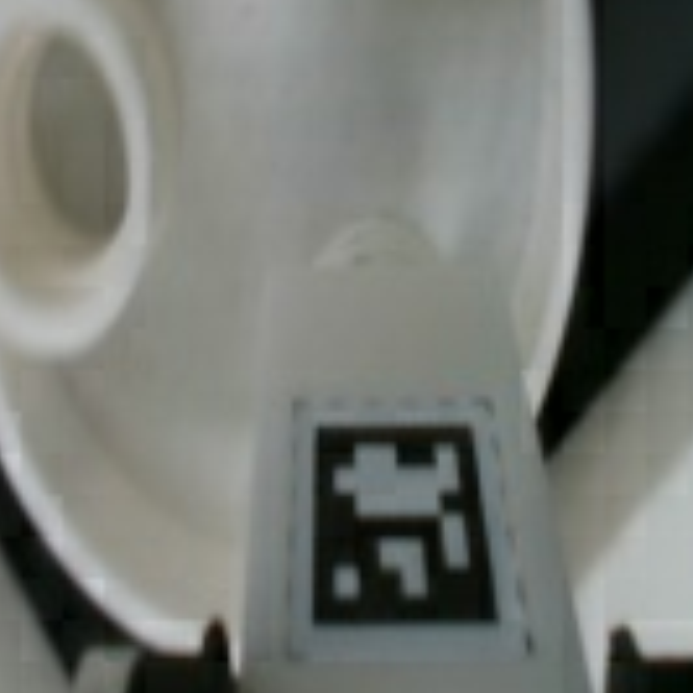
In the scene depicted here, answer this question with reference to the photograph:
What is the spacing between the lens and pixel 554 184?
144mm

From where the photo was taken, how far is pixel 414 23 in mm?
144

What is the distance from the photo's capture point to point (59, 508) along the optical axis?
152mm

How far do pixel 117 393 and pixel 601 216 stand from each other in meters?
0.093

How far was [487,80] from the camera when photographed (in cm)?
14.5

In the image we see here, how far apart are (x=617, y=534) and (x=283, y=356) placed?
2.51 inches

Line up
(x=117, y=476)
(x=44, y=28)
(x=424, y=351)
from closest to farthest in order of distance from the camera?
(x=424, y=351) → (x=44, y=28) → (x=117, y=476)

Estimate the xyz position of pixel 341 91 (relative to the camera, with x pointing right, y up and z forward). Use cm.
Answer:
(-0.1, 2.6, 14.7)

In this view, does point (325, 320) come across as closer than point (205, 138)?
Yes

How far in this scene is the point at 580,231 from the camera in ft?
0.465

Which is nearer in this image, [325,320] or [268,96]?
[325,320]

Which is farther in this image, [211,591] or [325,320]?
[211,591]

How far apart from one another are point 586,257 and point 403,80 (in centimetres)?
3.9

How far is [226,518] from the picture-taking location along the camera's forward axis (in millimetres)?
161

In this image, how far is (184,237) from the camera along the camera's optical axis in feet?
0.500

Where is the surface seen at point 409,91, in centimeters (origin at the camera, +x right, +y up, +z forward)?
(1.1, 2.6, 14.6)

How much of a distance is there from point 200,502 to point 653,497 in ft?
0.271

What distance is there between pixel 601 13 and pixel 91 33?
3.50 inches

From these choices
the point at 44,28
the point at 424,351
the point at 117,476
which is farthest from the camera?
the point at 117,476

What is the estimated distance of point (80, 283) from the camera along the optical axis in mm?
143

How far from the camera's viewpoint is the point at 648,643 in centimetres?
13.3

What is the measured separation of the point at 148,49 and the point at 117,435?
0.142 feet

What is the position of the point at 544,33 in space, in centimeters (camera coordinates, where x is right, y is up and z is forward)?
(3.5, 3.1, 14.3)
